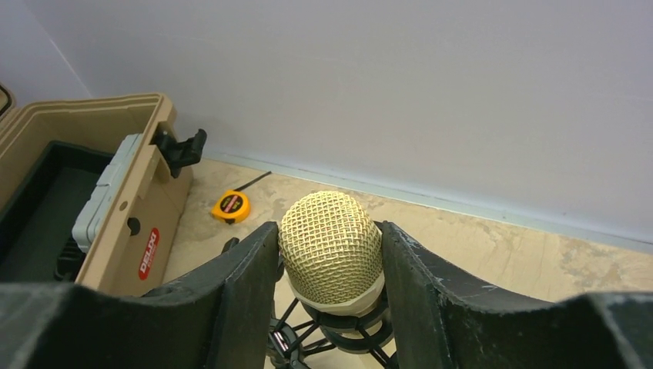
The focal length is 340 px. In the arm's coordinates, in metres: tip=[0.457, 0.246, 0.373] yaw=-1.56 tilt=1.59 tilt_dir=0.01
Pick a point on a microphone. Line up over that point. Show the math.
Microphone: at (329, 234)
Where the gripper would land: (328, 248)
Offset right in the picture ~ 0.002 m
Offset up in the picture ~ -0.007 m (measured in the arm's xy plane; from this camera angle, the point appears above the landing spot)
Picture right, in the arm's axes = (cos(yaw), sin(yaw)) = (cos(-1.56), sin(-1.56)) = (0.011, -1.000)
Picture up, in the arm's axes = (-sin(yaw), cos(yaw)) = (1.000, 0.011)
Move = offset right * picture right + offset up * picture up = 0.002 * (0.011, -1.000) + (-0.007) * (1.000, 0.011) = (-0.007, -0.002) m
New position = tip + move = (0.457, 0.246) + (-0.007, -0.002) = (0.450, 0.244) m
Length of the move = sqrt((-0.007)**2 + (-0.002)**2) = 0.007 m
Lined up before moving (within 0.02 m)? 0.007 < 0.02, so yes
